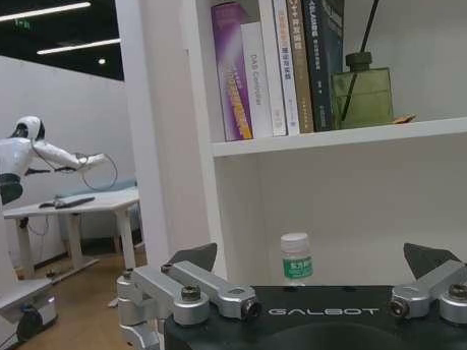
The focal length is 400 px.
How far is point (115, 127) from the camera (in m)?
5.313
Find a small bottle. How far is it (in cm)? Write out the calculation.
Location: (294, 244)
Edge pixels: (283, 260), (310, 257)
Size in the image = √((310 − 283)² + (260 − 257)²) = 27 px
Real size ≈ 3.8 cm
Depth = focal length × real size / size in the image = 400 × 3.8 / 27 = 56.3 cm
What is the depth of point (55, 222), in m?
4.125
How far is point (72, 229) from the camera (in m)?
3.705
